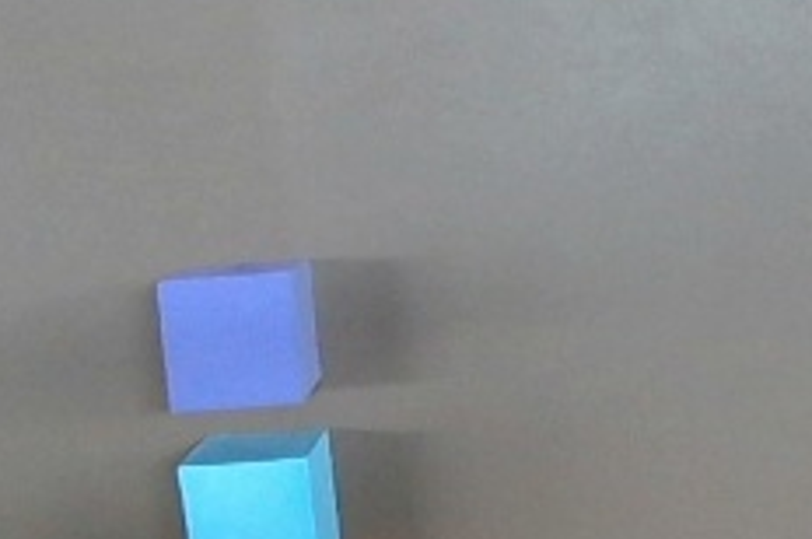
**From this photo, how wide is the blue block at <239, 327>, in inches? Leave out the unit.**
2.7

